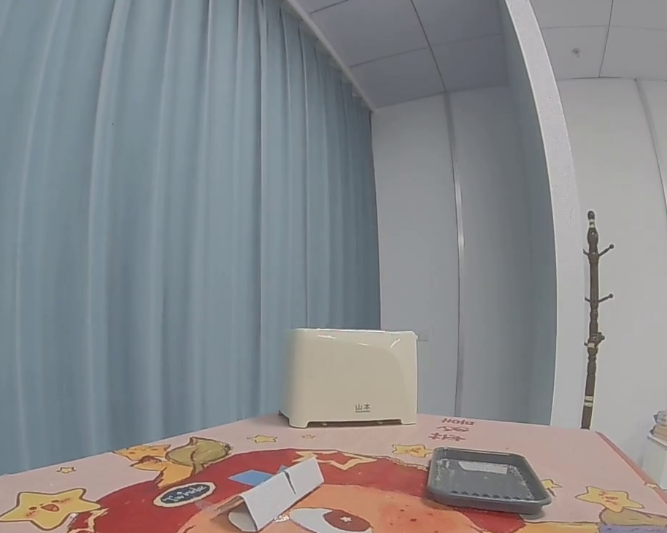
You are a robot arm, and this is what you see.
So how far away from us is the dark tray at pixel (490,478) in this picture? Use cm. A rough figure will do. Format: JSON

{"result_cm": 34}

The surface at (483,337): more than 100 centimetres from the lens or not? Format: JSON

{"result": true}

Give me the depth of the surface at (443,476). Use cm. A rough figure will do. Format: JSON

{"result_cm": 34}

distance from camera to the surface at (295,42)? Use cm. A rough figure will do. Format: JSON

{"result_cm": 217}

Find the distance between the surface at (199,458) and the camera. Use cm. A rough figure will do. Format: JSON

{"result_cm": 37}

